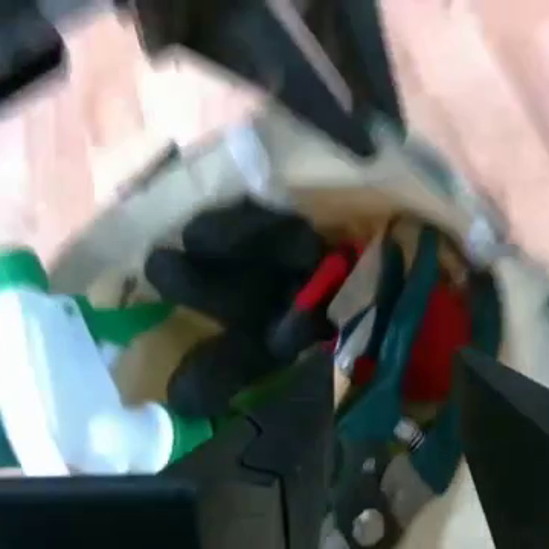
If the spray bottle located at <57, 380> and the glove located at <232, 298> traded places, would the glove located at <232, 298> then be on the right or left of the spray bottle located at <57, 380> in the photo? Left
Which direction would be a mistaken instruction for sliding from the shears located at <375, 456> over to the glove located at <232, 298> in this image, left or right? Right
If the image were wrongly displayed as its mirror image, which way would one look from the shears located at <375, 456> to find the spray bottle located at <57, 380>, right or left? Right
